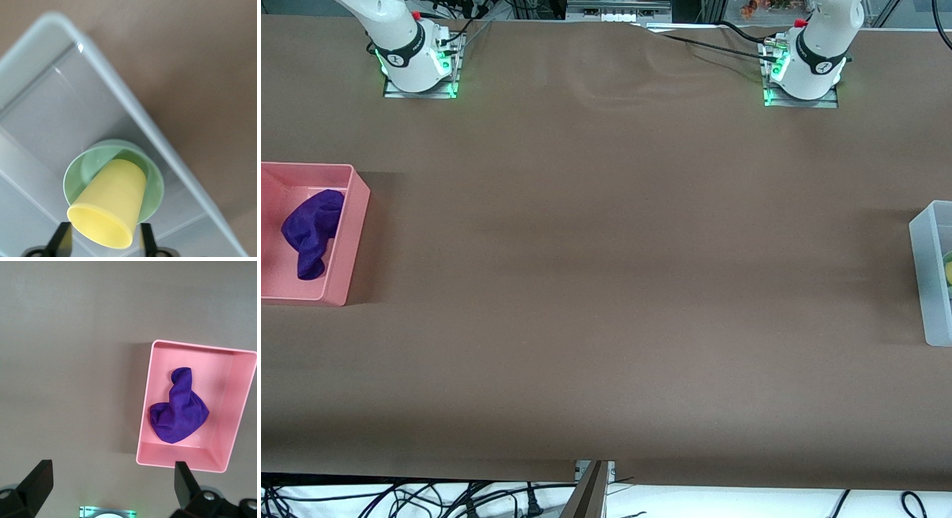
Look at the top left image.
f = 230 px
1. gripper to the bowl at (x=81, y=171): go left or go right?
Left.
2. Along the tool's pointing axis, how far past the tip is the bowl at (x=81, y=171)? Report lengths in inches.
6.0 inches.
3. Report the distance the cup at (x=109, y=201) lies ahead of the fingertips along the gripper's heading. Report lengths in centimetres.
5.3 centimetres.
